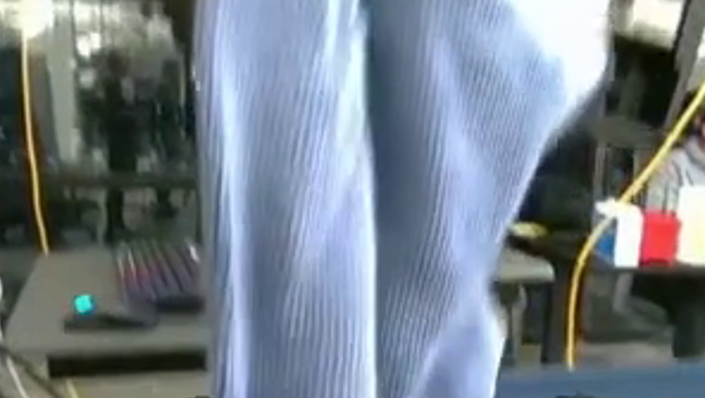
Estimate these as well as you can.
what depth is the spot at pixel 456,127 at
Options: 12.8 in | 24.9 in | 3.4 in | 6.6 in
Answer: 3.4 in
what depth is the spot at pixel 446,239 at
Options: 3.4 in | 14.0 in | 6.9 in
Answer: 3.4 in
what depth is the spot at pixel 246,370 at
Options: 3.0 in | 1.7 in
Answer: 3.0 in
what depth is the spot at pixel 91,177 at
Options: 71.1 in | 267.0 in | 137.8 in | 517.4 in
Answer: 137.8 in
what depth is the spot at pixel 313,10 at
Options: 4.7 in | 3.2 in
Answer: 3.2 in
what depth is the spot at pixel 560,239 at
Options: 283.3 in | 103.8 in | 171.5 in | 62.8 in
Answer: 103.8 in
